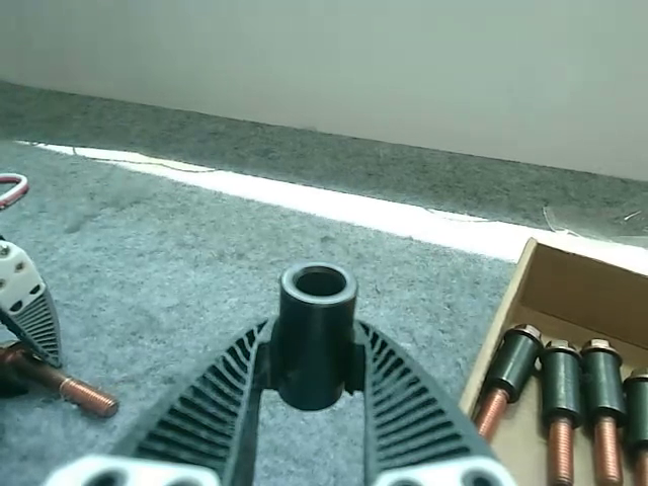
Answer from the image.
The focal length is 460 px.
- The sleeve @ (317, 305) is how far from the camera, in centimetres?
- 10.8 centimetres
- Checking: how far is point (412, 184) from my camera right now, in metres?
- 0.409 metres
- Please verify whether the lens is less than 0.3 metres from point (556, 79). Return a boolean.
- false
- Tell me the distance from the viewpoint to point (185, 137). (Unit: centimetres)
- 48.0 centimetres
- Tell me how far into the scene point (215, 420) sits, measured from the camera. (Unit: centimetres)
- 8.9 centimetres
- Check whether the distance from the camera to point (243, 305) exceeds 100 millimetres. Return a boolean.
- true
